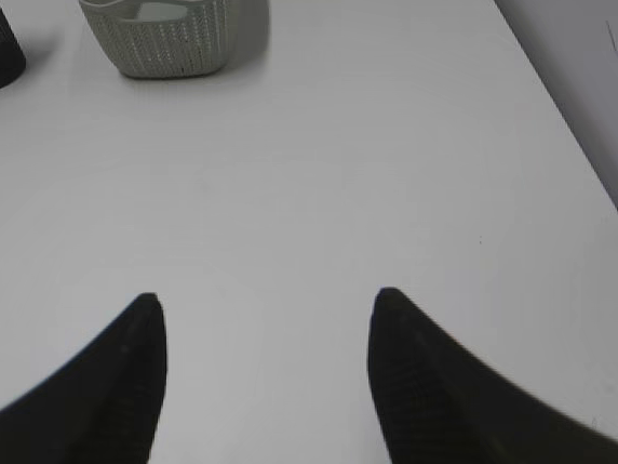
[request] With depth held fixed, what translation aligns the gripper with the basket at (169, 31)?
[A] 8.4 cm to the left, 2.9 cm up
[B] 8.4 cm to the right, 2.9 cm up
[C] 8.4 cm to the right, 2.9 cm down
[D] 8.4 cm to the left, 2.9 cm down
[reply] A
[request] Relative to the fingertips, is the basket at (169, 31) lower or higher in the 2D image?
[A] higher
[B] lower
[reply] A
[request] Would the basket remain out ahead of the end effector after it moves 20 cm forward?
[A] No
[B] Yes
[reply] B
